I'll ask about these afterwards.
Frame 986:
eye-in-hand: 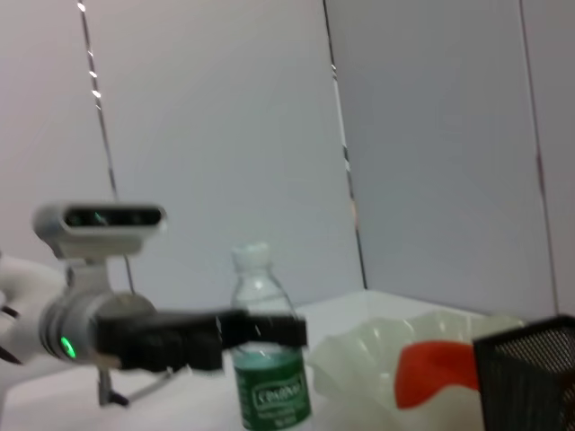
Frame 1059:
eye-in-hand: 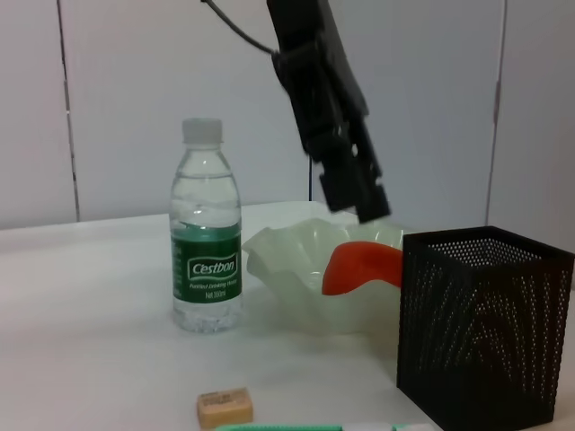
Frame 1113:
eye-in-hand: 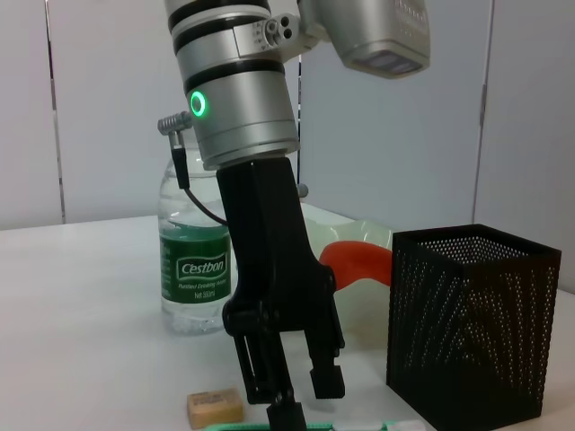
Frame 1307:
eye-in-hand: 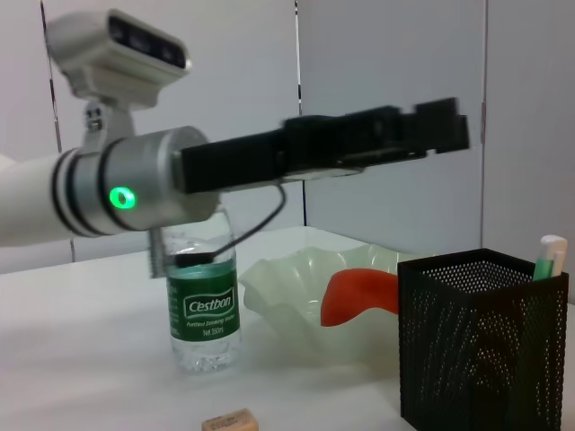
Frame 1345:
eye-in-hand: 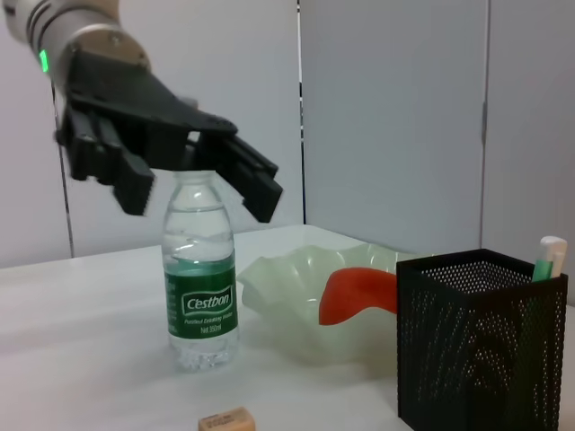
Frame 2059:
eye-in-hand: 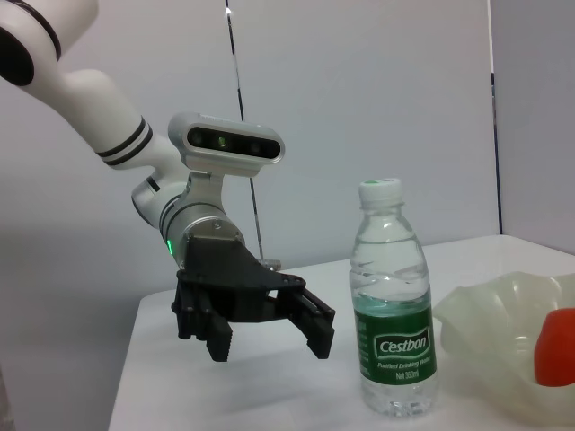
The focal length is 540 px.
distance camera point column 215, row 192 about 48cm
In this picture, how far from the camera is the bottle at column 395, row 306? about 39cm
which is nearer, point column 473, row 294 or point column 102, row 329 point column 473, row 294
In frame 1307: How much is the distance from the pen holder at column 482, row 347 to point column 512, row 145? about 38cm
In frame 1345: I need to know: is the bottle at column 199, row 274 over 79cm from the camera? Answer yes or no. no
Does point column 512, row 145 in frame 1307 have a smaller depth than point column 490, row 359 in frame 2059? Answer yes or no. no
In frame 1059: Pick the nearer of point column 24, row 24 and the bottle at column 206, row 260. the bottle at column 206, row 260
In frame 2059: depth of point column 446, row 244 about 89cm
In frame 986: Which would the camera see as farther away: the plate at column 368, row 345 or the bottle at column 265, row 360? the plate
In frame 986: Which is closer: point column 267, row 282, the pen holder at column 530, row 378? the pen holder at column 530, row 378
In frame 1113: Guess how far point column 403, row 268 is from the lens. about 34cm
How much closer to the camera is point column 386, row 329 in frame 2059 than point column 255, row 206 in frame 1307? 59cm
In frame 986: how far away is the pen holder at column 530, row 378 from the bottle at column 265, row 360 about 21cm
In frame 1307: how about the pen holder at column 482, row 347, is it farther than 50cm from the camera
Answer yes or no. no
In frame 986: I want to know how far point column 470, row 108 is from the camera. about 71cm
